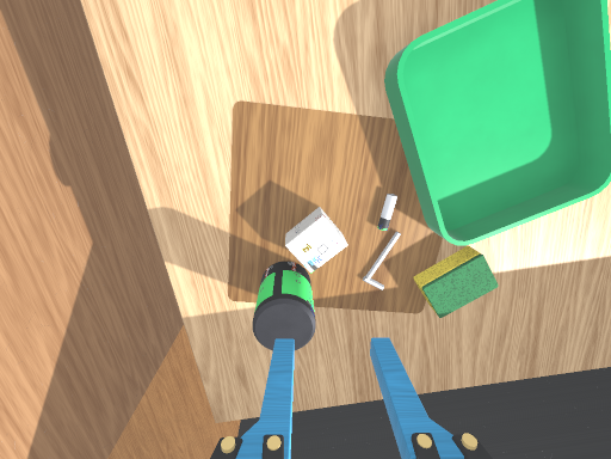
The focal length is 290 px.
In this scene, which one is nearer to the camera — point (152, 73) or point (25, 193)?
point (152, 73)

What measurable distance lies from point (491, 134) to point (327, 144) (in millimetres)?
215

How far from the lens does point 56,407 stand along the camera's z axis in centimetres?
42.3

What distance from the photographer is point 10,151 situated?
408 mm

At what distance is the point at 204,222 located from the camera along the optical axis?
40.7 centimetres

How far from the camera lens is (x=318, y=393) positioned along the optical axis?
0.51 meters

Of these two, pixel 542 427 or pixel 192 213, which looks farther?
pixel 542 427

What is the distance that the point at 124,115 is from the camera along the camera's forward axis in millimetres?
359

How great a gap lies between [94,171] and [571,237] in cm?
83.4

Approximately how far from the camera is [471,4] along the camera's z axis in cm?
33.8

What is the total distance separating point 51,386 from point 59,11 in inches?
25.45

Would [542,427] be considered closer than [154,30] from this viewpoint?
No

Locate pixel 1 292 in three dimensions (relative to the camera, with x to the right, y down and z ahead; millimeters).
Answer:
(-387, 80, 371)

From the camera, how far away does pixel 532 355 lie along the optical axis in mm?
506

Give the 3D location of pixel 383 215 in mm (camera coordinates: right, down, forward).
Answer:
(108, -19, 401)

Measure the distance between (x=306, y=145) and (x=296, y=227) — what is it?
4.33 inches

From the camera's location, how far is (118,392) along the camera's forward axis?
551 millimetres
